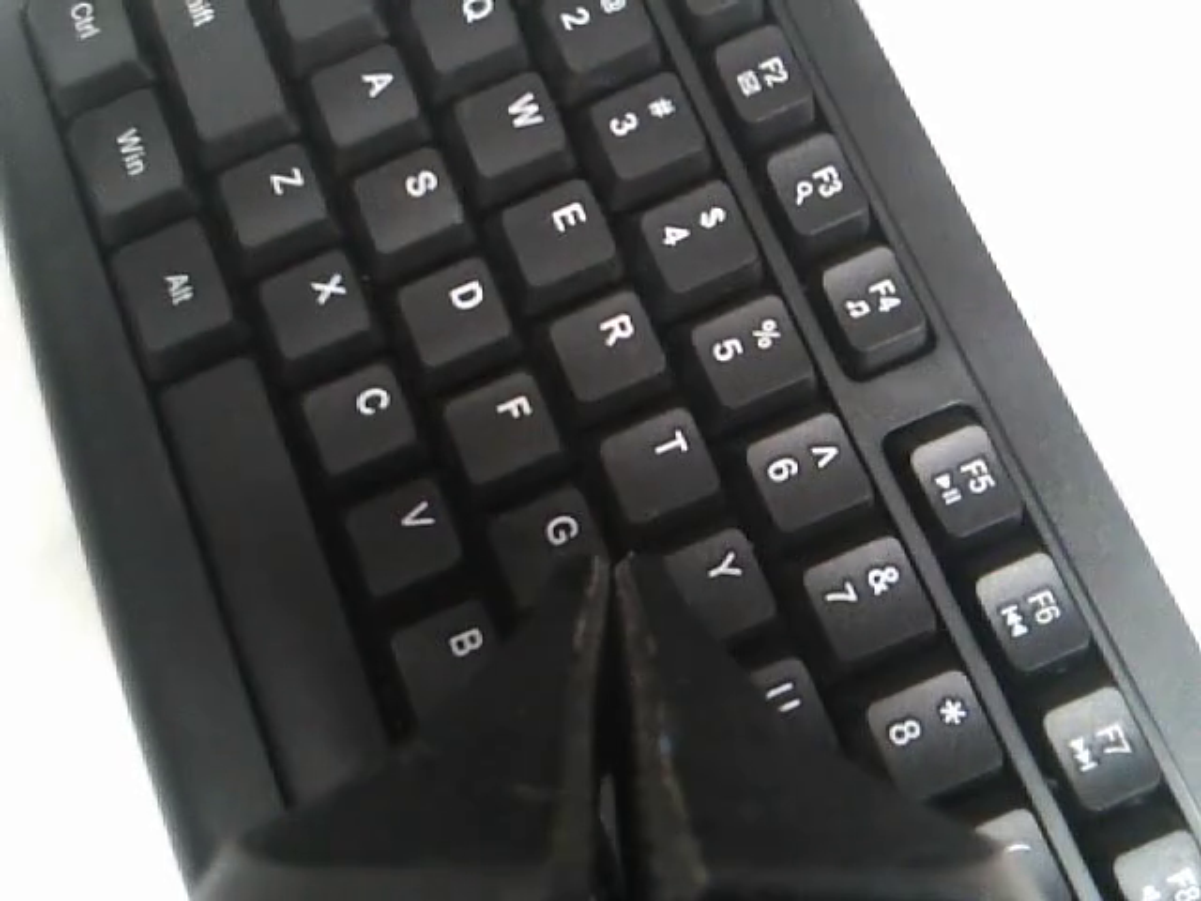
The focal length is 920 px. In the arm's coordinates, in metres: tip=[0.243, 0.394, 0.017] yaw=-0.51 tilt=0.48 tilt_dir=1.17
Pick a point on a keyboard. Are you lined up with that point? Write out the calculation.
Keyboard: pixel (443, 301)
Where the gripper would land: (612, 661)
Gap right in the picture ~ -0.026 m
Gap up in the picture ~ 0.052 m
Picture right, in the arm's axes = (cos(yaw), sin(yaw)) = (cos(-0.51), sin(-0.51)) = (0.873, -0.488)
Picture up, in the arm's axes = (-sin(yaw), cos(yaw)) = (0.488, 0.873)
Move = gap right * picture right + gap up * picture up = -0.026 * (0.873, -0.488) + 0.052 * (0.488, 0.873) = (0.003, 0.058) m
Goal = tip + move = (0.243, 0.394) + (0.003, 0.058) = (0.246, 0.452) m
Length of the move = sqrt(0.003**2 + 0.058**2) = 0.058 m
Lined up (within 0.02 m)? 0.058 >= 0.02, so no
